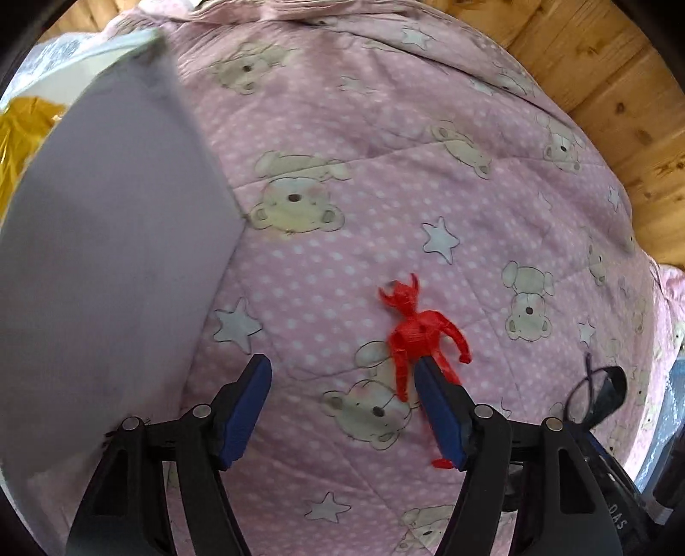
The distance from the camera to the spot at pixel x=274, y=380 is 13.2 centimetres.
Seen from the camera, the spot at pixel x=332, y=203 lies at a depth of 14.8 centimetres.
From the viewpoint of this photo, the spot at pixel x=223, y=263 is 12.9 centimetres away.
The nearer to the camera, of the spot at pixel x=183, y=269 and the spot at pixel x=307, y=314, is the spot at pixel x=183, y=269.
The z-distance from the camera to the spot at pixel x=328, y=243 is 14.5 centimetres.
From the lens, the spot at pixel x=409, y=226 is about 15.1 centimetres away.
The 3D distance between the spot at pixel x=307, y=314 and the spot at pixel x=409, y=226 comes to 7.9 centimetres.
